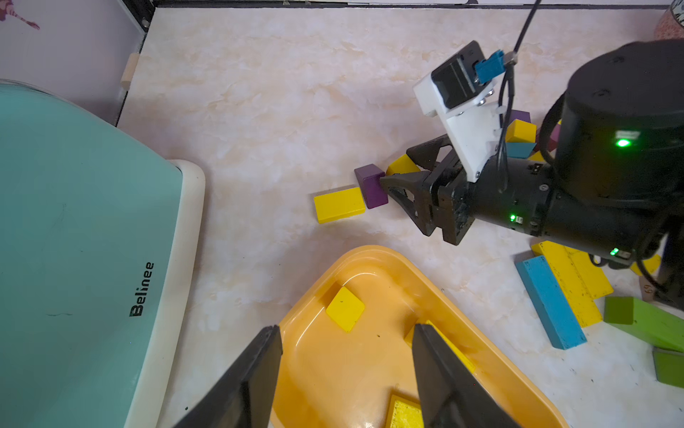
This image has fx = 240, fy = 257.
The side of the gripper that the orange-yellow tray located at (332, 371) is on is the left.
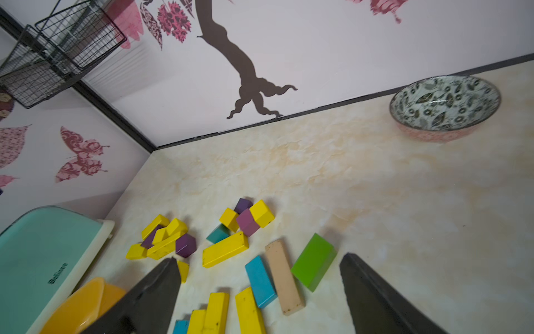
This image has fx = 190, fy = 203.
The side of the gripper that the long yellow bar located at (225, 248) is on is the left.
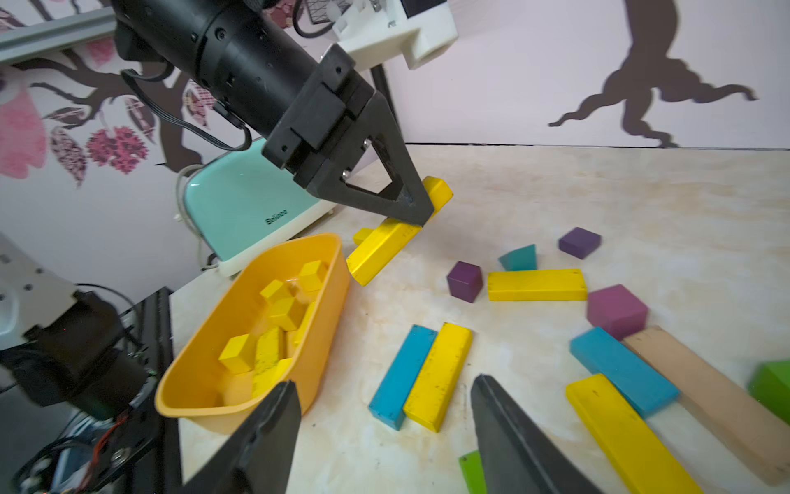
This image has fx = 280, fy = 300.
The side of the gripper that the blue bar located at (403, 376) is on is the right.
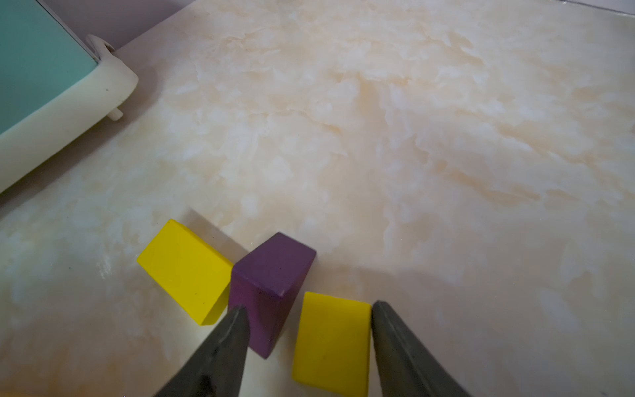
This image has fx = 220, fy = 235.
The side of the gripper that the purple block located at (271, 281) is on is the left.
